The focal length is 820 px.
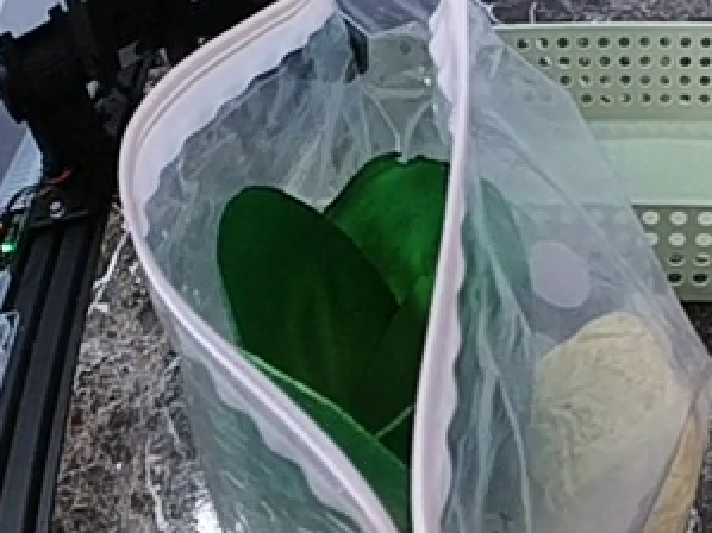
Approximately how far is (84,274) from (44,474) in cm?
18.0

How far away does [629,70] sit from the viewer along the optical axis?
55.9cm

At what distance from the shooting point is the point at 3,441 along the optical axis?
48.5 cm

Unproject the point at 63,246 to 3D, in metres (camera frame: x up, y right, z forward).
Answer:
(0.016, -0.236, 0.629)

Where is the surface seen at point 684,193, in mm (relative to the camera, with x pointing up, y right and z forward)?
(49, 219, 515)

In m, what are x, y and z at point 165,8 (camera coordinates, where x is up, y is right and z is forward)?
(0.088, -0.067, 0.268)

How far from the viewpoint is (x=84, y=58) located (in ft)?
0.93

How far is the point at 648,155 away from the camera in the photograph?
1.810 ft

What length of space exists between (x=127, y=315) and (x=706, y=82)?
17.44 inches

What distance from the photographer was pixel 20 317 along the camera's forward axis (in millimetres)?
572

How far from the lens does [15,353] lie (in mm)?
546

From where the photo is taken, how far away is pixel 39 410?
499mm

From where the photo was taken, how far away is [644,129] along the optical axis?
1.878ft

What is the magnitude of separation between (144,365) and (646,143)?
1.247ft

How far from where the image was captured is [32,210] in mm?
667

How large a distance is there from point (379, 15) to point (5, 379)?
41.9cm

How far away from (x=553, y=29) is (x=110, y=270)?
1.205 feet
